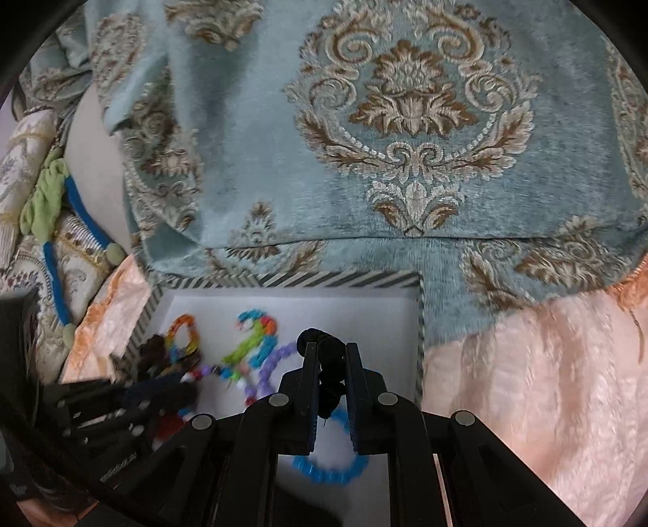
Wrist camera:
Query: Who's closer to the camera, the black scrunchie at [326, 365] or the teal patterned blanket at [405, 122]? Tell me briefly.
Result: Closer: the black scrunchie
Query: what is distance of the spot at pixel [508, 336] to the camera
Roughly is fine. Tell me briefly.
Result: 15 centimetres from the camera.
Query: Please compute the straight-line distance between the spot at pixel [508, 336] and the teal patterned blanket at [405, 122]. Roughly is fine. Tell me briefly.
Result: Roughly 18 centimetres.
